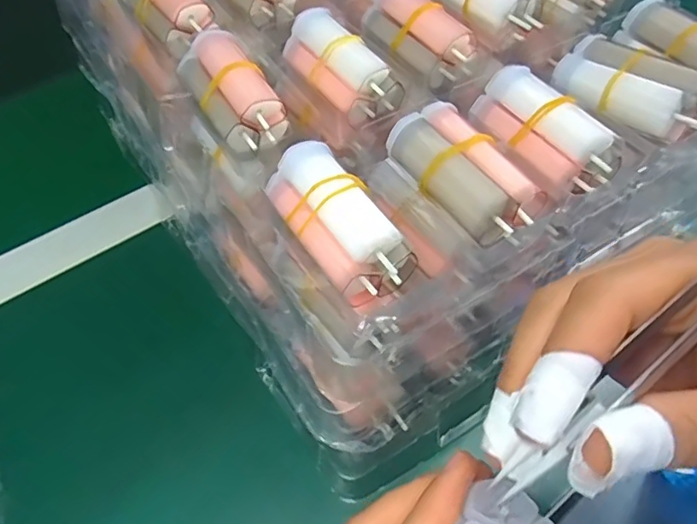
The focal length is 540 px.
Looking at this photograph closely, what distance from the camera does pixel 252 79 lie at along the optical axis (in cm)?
25.1

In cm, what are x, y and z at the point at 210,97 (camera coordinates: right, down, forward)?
(-6.6, -7.8, 25.7)

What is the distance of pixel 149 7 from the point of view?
0.304 meters

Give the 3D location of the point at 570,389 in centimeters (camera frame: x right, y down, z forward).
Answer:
(5.8, 3.3, 14.2)

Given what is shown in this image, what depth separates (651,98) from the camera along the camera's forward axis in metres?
0.243

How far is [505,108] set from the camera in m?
0.252

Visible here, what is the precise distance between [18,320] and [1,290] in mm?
27

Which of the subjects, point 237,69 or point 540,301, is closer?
point 540,301

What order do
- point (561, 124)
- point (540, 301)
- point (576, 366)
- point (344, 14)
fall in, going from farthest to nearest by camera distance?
point (344, 14) → point (561, 124) → point (540, 301) → point (576, 366)

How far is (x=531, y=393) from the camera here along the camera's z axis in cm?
14.5

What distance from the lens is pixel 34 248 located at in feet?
1.186

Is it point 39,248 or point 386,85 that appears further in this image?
point 39,248

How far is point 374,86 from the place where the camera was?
0.266m

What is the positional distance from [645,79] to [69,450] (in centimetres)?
34.5

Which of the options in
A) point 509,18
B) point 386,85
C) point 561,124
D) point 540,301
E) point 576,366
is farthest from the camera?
point 509,18

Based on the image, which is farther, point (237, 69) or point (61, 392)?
point (61, 392)

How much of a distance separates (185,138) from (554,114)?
169 millimetres

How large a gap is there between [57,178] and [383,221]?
428 millimetres

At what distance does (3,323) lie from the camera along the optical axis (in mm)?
331

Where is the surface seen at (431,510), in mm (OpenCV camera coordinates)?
(25, 74, 164)

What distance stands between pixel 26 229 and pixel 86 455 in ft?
0.950

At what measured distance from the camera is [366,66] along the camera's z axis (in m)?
0.264
